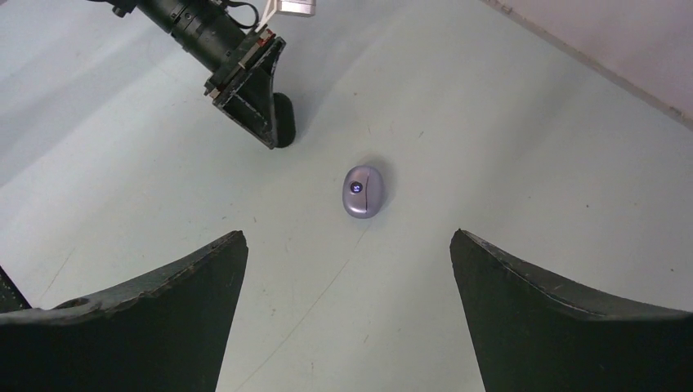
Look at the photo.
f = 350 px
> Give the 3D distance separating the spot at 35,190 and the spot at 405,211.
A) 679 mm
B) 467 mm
B
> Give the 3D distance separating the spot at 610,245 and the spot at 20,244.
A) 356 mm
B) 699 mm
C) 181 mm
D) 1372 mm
B
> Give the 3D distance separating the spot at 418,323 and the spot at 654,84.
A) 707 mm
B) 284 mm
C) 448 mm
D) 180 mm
C
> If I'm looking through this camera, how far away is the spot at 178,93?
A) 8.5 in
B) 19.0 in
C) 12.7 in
B
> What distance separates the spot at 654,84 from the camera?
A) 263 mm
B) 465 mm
B
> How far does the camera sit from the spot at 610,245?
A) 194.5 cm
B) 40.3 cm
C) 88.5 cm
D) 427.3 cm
B
